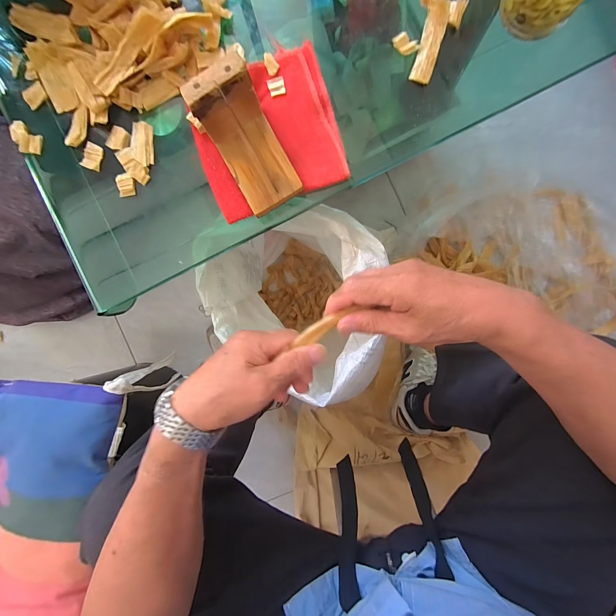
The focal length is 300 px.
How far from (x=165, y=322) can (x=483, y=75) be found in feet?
3.25

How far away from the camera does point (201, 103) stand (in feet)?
0.85

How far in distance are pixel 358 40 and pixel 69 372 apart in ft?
3.38

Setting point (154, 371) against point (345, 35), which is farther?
point (345, 35)

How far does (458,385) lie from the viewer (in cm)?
48.5

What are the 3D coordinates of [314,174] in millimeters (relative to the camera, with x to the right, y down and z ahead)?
(7, -146, 325)

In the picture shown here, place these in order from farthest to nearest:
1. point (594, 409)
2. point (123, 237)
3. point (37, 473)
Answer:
point (123, 237)
point (37, 473)
point (594, 409)

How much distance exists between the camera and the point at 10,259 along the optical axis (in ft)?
1.84

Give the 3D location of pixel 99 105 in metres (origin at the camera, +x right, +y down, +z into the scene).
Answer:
(-0.235, -0.229, 0.337)

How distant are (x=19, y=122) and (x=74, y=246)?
15.4 cm

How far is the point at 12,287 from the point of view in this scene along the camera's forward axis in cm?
61.6

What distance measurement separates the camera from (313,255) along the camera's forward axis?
0.72m

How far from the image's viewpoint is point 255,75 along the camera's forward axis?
323 millimetres

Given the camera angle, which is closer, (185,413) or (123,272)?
(185,413)

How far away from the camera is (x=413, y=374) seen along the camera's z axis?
0.66m

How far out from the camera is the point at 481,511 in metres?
0.35

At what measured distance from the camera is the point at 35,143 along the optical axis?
0.36m

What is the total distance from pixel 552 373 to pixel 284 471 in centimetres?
71.4

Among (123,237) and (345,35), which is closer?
(123,237)

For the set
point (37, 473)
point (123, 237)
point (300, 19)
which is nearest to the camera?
point (37, 473)

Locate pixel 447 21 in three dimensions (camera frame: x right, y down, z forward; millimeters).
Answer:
(146, -299, 312)

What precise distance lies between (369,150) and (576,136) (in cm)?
51.6

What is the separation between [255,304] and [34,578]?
0.44 m
